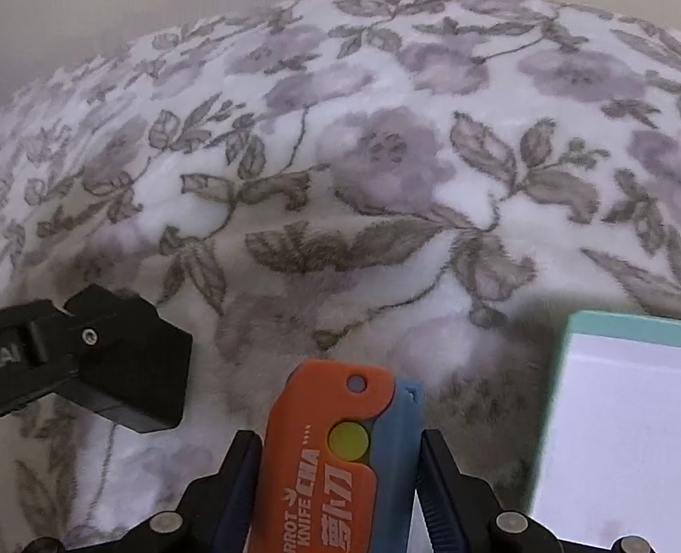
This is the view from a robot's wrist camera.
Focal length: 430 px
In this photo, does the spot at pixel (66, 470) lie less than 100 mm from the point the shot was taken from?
Nope

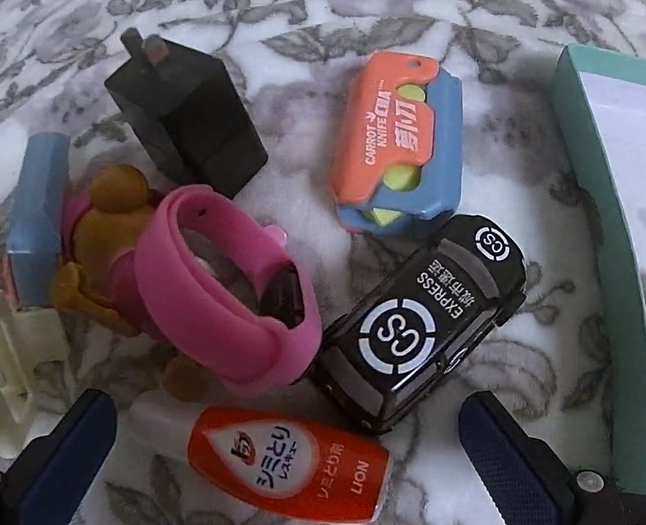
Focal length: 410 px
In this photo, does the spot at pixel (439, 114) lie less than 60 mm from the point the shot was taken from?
Nope

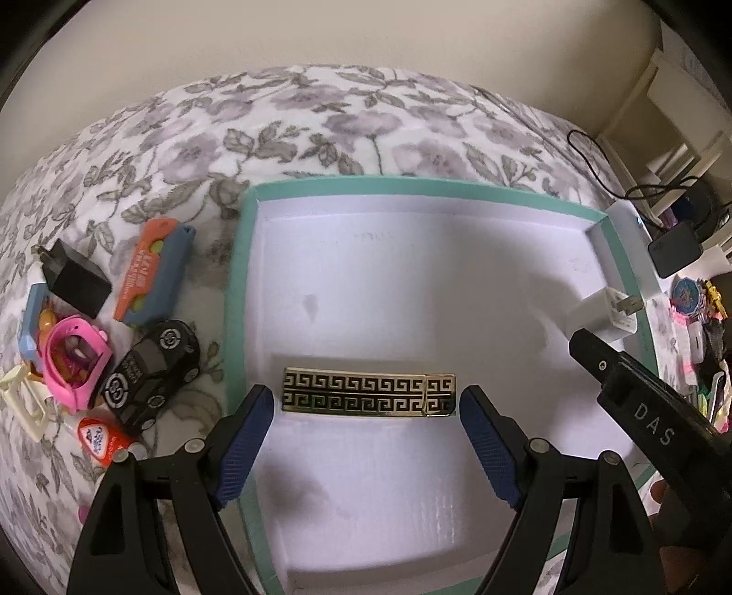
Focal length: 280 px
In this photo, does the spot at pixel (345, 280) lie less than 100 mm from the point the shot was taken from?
Nope

